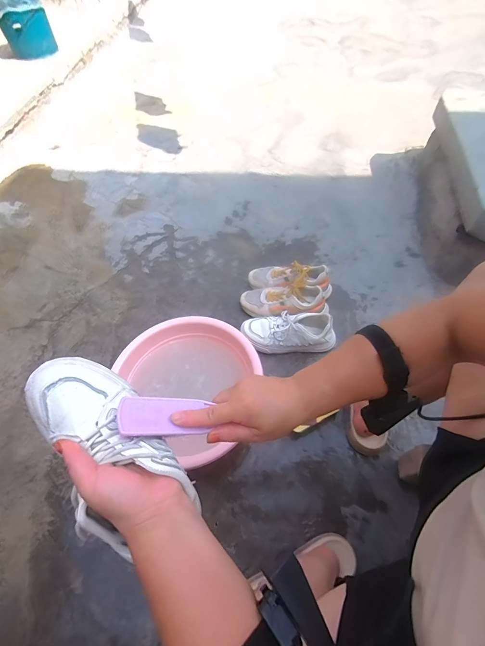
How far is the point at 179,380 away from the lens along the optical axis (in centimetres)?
78.9

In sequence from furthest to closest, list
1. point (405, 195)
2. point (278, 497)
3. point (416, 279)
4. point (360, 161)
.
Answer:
point (360, 161)
point (405, 195)
point (416, 279)
point (278, 497)

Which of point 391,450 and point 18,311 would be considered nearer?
point 391,450

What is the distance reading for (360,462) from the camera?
706 millimetres

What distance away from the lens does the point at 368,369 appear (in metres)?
0.352

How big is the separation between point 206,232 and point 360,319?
612 mm

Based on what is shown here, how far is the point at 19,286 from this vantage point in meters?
1.051

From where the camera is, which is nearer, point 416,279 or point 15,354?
point 15,354

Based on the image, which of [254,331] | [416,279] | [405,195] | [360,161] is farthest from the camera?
[360,161]

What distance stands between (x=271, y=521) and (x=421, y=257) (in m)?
0.892

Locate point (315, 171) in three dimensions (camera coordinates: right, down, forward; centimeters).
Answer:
(32.0, -66.2, 136.7)

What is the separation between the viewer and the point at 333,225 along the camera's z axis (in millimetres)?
1154

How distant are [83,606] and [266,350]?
63.8 cm

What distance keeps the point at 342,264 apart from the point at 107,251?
2.694ft

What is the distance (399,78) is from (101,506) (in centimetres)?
260.2

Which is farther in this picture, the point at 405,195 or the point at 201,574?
the point at 405,195

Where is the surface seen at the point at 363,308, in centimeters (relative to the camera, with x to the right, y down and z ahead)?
(36.3, -4.3, 94.4)

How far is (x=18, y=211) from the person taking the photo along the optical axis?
1248mm

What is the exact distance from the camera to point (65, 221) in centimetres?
122.1

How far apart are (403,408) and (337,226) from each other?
0.899 metres

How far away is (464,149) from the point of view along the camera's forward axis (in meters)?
1.000

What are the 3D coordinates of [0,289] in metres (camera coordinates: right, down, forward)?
(-0.808, -0.112, 1.045)

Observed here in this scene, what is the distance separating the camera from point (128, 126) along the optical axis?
5.533ft
